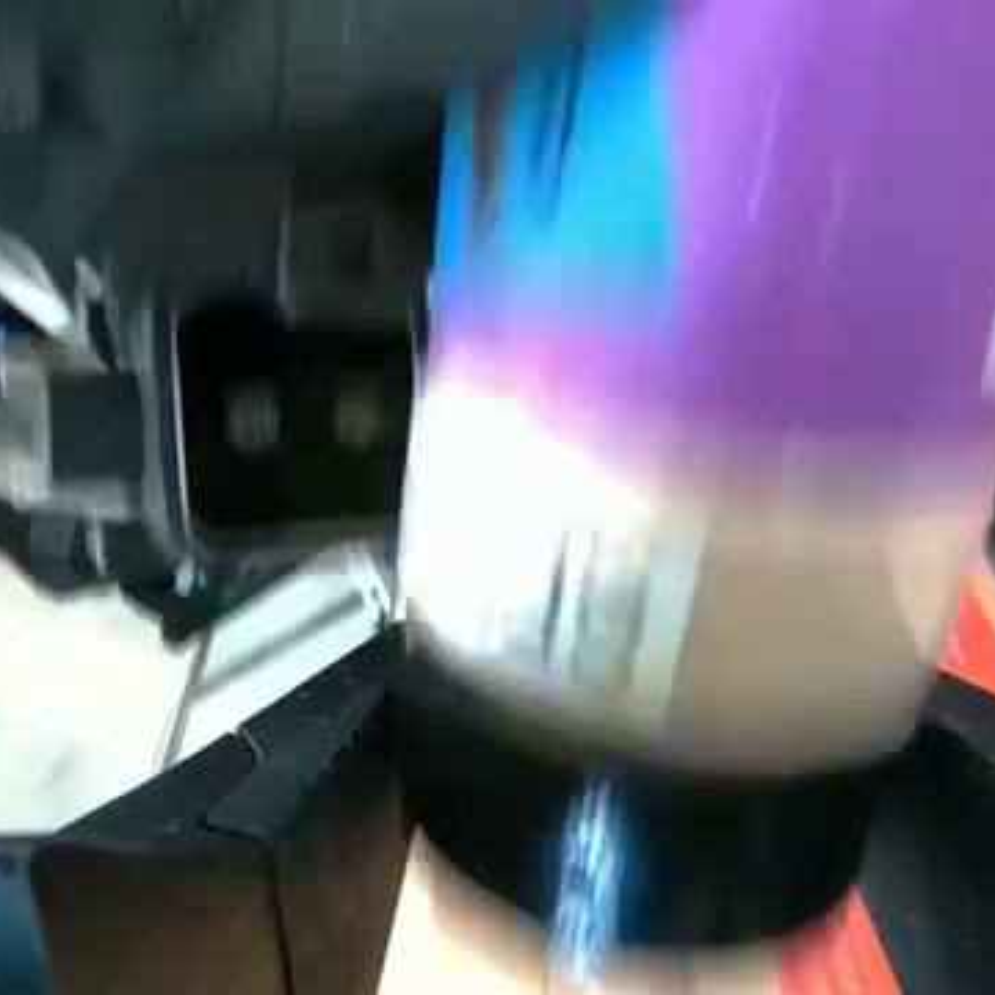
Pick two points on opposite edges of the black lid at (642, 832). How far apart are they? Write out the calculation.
Actual size ≈ 4.2 cm
Endpoints: (406, 777), (853, 881)
Size in the image = √((853 − 406)² + (881 − 777)²) = 459 px
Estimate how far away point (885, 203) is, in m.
0.06
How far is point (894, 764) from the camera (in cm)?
8.0
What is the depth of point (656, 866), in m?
0.07
